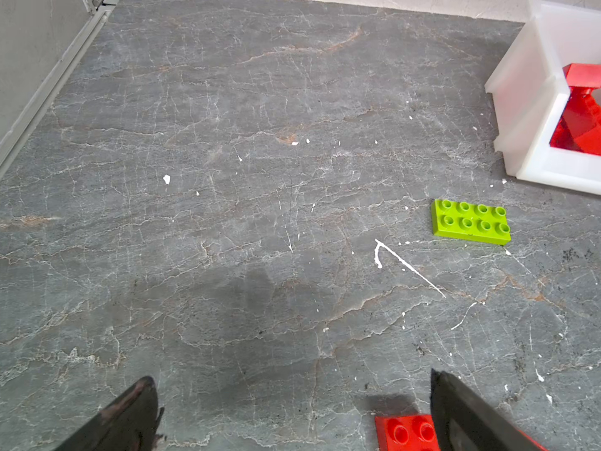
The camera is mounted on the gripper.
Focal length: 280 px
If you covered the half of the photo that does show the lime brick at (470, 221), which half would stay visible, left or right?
left
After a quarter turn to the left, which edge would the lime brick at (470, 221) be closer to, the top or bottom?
top
